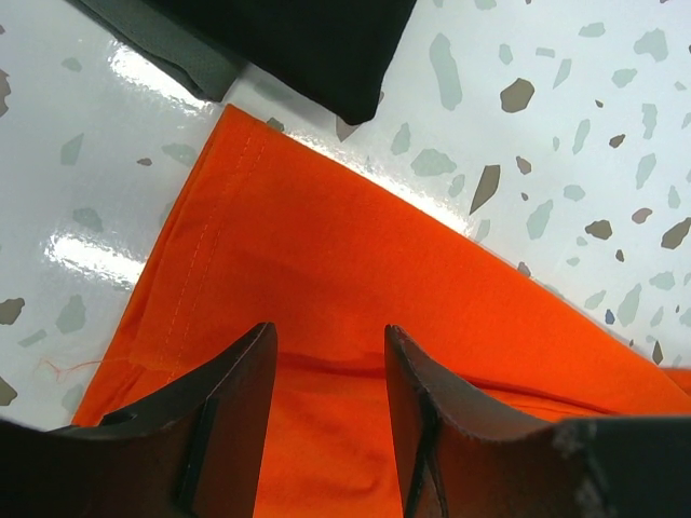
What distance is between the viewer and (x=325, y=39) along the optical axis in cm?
13.3

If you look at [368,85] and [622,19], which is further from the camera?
[622,19]

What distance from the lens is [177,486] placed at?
0.201ft

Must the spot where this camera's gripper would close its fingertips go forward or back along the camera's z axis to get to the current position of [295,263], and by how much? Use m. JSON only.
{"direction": "forward", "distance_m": 0.035}

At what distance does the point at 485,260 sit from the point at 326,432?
0.115 metres

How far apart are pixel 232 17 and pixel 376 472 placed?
0.208 m

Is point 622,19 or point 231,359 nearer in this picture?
point 231,359

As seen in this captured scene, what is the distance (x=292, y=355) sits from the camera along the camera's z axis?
0.190 meters

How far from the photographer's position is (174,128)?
163mm

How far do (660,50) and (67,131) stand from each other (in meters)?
0.277

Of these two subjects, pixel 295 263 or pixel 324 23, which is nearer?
pixel 324 23

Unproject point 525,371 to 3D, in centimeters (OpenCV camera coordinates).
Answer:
(9.3, 5.9, 22.5)

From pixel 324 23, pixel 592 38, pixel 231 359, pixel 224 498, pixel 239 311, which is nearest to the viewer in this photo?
pixel 224 498

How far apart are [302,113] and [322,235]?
5.2 cm

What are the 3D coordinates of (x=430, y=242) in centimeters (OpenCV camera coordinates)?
(3.7, -1.0, 19.9)

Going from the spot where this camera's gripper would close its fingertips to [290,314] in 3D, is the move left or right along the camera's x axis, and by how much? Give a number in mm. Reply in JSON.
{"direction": "left", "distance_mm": 19}

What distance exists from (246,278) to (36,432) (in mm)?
141

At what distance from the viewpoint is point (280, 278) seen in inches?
7.18

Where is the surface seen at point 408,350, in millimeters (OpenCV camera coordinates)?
(15, 24, 114)

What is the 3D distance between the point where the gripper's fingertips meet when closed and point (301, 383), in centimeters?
5.8

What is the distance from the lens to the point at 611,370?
0.794 feet

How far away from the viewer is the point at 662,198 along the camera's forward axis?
0.782 feet

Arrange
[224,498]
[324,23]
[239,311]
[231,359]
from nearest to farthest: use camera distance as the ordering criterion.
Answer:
1. [224,498]
2. [231,359]
3. [324,23]
4. [239,311]

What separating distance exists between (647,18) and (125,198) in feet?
0.848

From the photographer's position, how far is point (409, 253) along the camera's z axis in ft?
0.646

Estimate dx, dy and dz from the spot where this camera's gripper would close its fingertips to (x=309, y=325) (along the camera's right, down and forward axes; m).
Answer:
(-0.011, 0.004, 0.042)

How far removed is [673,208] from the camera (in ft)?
0.797
